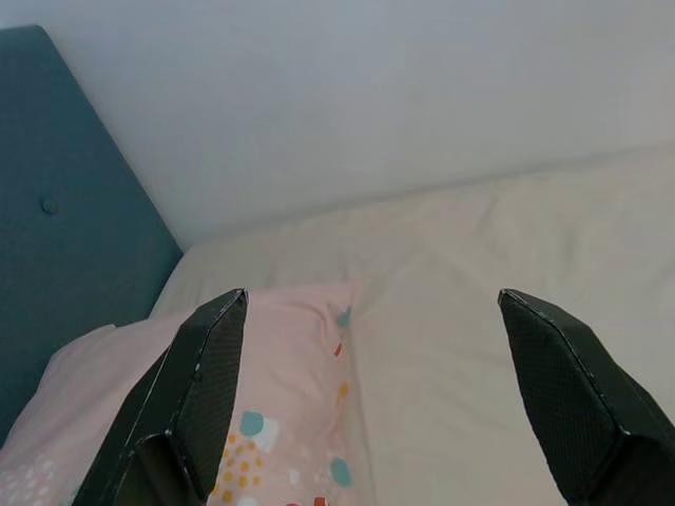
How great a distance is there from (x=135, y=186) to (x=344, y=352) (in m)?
0.52

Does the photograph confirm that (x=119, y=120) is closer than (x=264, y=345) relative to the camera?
No

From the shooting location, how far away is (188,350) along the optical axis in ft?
0.27

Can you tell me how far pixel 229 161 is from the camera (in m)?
0.79

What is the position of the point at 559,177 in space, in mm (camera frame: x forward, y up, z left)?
(763, 124, -404)

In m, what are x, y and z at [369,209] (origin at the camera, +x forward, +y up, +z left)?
(0.800, 0.071, -0.065)

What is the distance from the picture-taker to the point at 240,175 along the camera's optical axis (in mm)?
806

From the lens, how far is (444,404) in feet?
1.53

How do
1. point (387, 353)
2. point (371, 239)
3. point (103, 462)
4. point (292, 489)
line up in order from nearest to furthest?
point (103, 462) < point (292, 489) < point (387, 353) < point (371, 239)

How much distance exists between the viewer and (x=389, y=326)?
572 mm

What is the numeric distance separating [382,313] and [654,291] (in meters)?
0.33

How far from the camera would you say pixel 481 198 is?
0.76 meters

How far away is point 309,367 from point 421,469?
0.15m

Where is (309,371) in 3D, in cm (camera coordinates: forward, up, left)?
(45.5, -13.3, 2.7)

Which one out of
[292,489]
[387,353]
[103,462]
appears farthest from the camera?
[387,353]

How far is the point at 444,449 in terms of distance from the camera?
0.43 metres

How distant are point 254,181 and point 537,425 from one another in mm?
765

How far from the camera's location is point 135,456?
2.51 inches

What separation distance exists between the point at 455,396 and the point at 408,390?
0.171ft

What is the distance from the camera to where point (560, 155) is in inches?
30.86

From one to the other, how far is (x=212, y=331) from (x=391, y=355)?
471 mm
